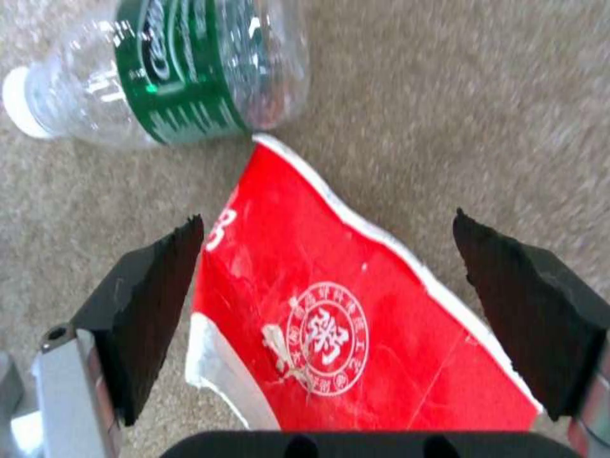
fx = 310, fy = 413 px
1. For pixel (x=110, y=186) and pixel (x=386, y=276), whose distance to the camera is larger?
pixel (x=110, y=186)
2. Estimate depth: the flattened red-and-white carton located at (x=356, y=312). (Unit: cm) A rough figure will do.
17
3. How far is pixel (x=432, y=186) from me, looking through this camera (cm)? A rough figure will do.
17
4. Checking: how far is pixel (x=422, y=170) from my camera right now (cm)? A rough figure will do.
17
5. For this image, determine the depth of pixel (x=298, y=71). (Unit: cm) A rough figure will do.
16
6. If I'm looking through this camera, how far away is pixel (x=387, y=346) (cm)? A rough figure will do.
16
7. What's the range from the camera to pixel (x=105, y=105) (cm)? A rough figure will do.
16
